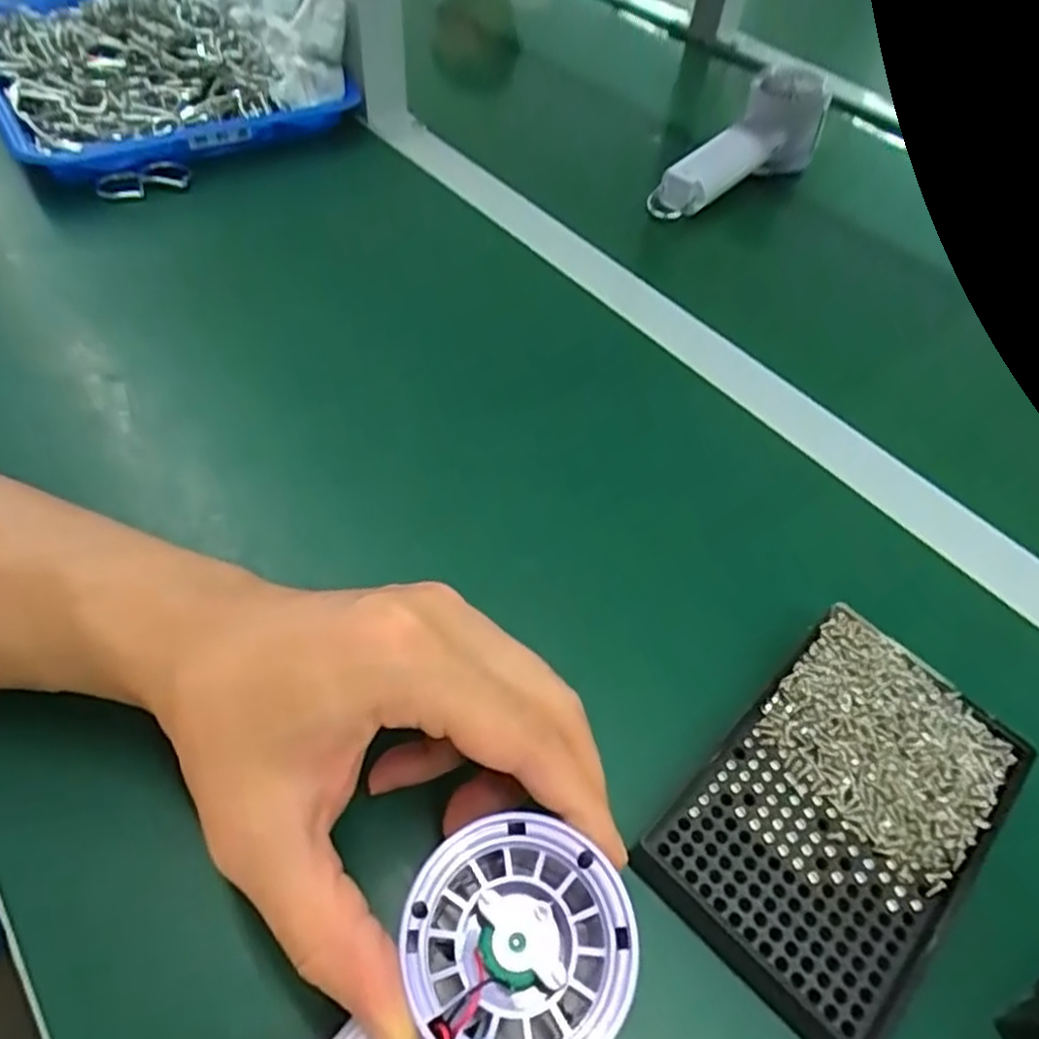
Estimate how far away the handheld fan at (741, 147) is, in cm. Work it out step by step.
Edges: (815, 72), (668, 220)
Real span ≈ 16.4 cm
Span in pixels = √((815 − 668)² + (220 − 72)²) = 209 px
Focal length ≈ 700 px
Depth = focal length × real span ÷ span in pixels = 700 × 16.4 ÷ 209 = 54.9 cm
